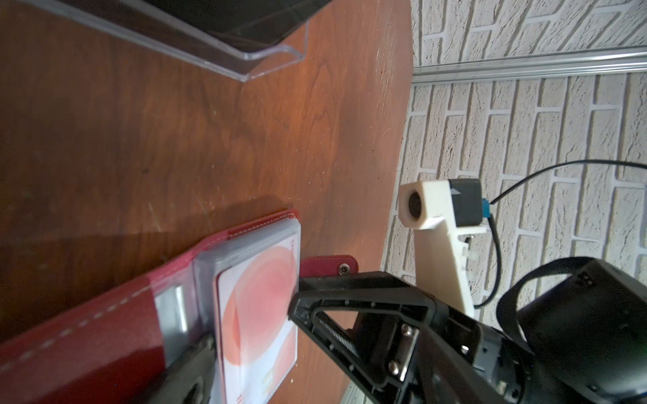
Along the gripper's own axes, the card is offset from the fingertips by 2.8 cm to the left, 1.0 cm up and 1.8 cm forward.
